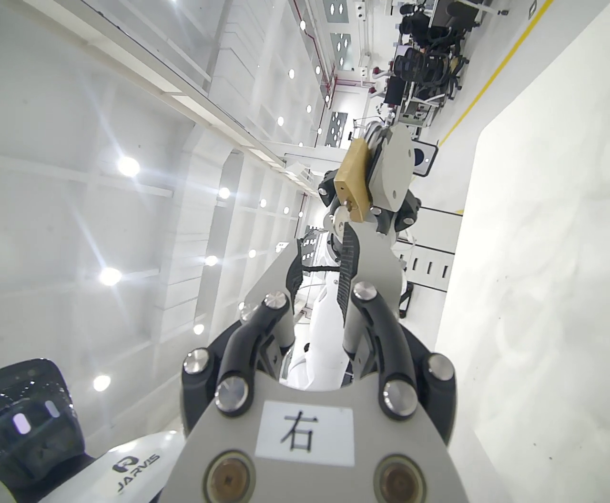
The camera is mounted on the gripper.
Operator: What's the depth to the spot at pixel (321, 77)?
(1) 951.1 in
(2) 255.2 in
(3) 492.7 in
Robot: 2
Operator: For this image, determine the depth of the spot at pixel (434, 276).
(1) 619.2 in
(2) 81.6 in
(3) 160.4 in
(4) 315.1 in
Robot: 2
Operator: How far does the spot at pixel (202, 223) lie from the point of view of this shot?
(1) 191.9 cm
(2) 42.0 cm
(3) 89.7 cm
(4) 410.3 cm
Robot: 4
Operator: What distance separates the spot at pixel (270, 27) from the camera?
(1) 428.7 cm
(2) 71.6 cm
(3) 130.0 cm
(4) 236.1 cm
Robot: 1
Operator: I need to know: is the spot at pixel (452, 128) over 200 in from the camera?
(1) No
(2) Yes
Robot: 1
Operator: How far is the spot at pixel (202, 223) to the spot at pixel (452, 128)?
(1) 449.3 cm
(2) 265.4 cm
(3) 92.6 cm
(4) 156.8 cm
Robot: 1
